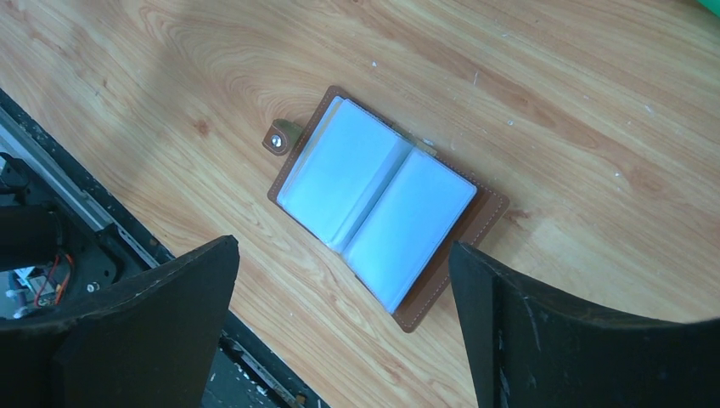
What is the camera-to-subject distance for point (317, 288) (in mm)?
287

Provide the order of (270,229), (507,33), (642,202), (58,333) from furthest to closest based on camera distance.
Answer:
1. (270,229)
2. (507,33)
3. (642,202)
4. (58,333)

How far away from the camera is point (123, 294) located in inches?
3.40

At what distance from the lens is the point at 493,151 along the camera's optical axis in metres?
0.239

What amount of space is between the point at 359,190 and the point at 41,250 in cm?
32.8

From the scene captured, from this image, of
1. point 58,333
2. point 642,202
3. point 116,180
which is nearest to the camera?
point 58,333

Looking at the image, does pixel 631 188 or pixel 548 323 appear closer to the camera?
pixel 548 323

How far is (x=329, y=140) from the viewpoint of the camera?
0.878 ft

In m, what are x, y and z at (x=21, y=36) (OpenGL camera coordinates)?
(-0.369, 0.182, -0.398)

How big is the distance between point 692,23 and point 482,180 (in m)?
0.140

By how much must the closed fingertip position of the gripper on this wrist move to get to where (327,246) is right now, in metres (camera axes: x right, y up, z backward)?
(-0.017, -0.016, -0.134)

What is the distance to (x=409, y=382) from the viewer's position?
0.868 feet

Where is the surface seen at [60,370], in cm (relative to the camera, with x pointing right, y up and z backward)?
(-5.0, -2.8, -6.1)

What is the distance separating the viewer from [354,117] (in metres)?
0.259

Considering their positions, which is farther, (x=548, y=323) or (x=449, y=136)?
(x=449, y=136)

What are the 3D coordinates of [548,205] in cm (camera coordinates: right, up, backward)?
(12.2, -0.2, -23.0)

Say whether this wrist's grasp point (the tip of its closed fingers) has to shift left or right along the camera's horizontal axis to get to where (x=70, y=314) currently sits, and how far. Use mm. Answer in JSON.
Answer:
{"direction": "left", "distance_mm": 51}

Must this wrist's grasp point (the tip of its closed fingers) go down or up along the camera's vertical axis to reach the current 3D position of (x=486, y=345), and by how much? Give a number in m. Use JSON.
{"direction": "down", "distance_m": 0.024}

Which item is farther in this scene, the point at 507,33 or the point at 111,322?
the point at 507,33

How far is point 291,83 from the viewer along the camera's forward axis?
288 mm

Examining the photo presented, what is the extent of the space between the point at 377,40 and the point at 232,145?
0.481 feet

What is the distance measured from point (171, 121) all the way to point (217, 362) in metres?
0.222

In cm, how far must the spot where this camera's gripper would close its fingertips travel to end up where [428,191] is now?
9.7

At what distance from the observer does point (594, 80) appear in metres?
0.219

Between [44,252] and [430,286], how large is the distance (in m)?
0.378

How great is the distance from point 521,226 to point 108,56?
40.4 cm

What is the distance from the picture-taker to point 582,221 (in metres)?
0.224
